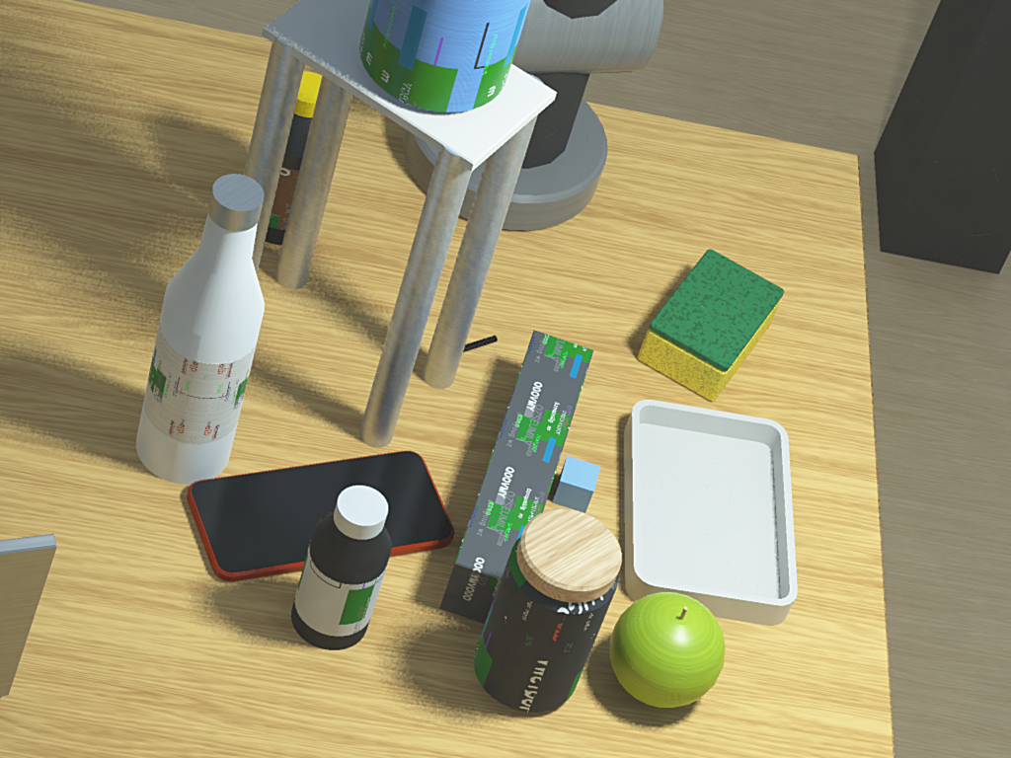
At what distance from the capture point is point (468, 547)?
175.7cm

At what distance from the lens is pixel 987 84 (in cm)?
312.7

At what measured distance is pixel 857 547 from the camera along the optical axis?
1.89m

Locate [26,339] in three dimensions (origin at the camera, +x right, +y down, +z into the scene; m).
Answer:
(-0.309, -0.026, 1.852)

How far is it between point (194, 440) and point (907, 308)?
1641mm

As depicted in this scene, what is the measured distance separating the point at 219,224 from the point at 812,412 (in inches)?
19.64

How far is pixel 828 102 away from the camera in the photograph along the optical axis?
11.429ft

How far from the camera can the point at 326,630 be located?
1.73m

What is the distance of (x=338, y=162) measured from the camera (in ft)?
6.64

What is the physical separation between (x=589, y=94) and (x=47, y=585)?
69.75 inches

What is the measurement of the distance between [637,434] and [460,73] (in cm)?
33.3

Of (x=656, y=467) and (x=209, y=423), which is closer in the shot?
(x=209, y=423)

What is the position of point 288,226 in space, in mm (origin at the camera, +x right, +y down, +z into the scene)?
(-143, -101, 1898)

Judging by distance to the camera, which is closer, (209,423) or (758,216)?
(209,423)

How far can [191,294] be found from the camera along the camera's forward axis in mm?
1694

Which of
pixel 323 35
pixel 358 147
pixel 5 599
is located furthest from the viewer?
pixel 358 147

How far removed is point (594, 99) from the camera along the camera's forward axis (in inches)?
133.56
